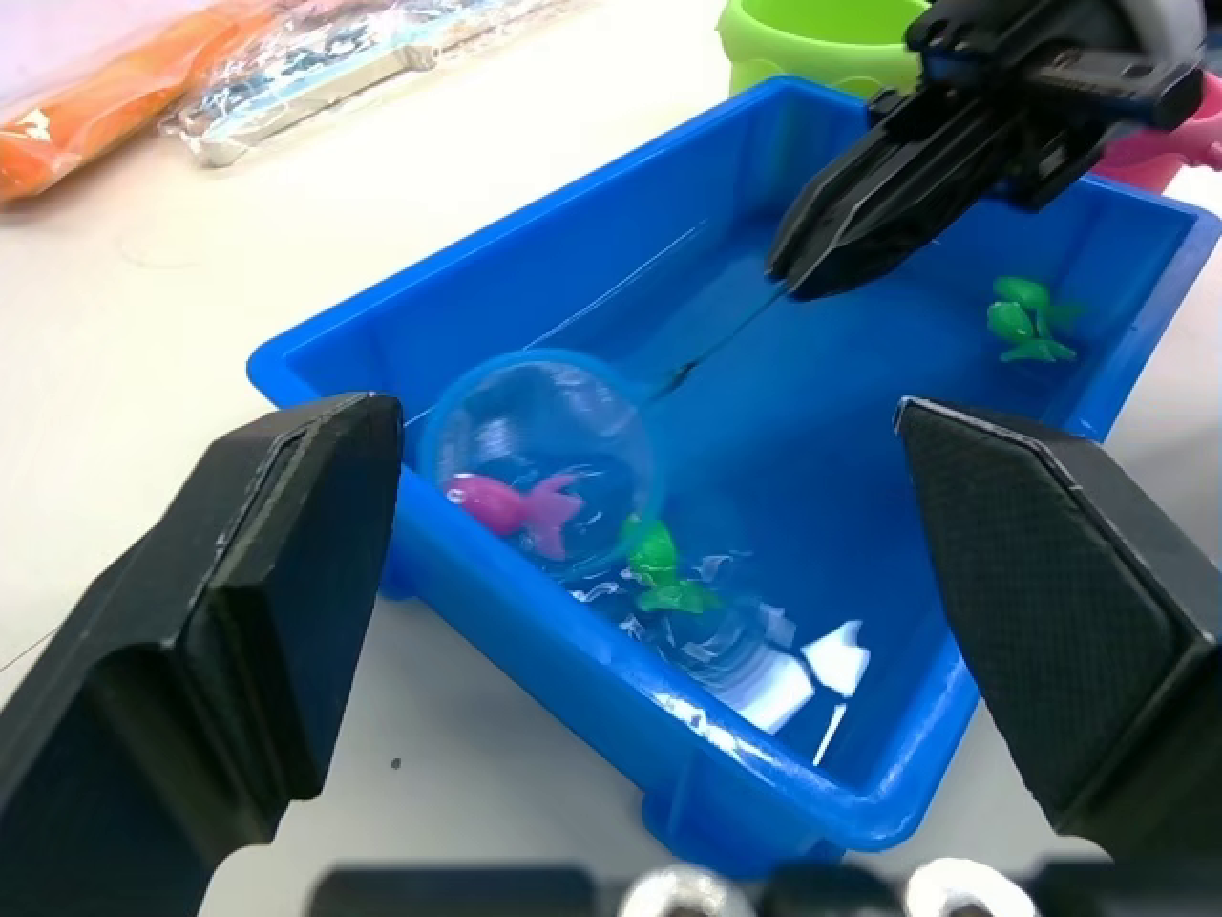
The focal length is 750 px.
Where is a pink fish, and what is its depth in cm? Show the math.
Pixel: (506, 511)
Endpoints: (452, 478), (568, 519)
Size in pixels = sqrt((568 - 452)^2 + (519 - 478)^2) = 123 px
Actual size: about 3.7 cm
Distance from the camera = focal length * actual size / size in pixels = 750 * 3.7 / 123 = 22.6 cm
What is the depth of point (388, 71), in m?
0.483
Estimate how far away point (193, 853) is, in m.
0.060
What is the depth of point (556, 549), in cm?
22.0
